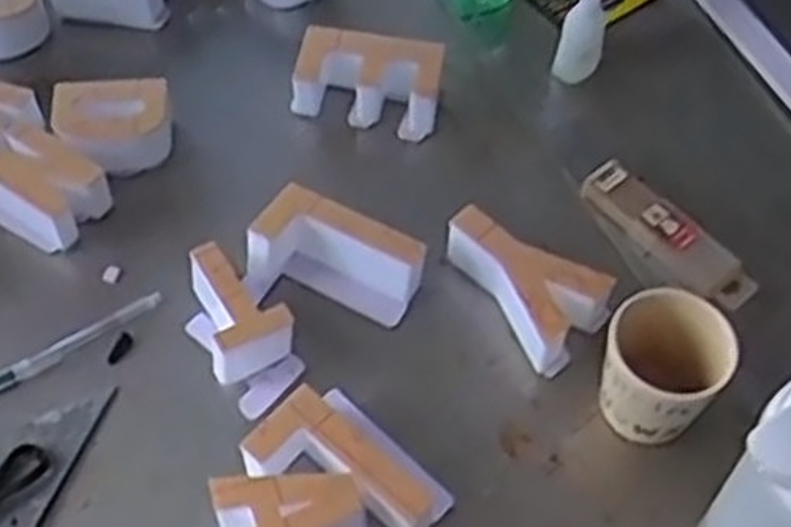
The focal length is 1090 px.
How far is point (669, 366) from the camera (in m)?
0.65
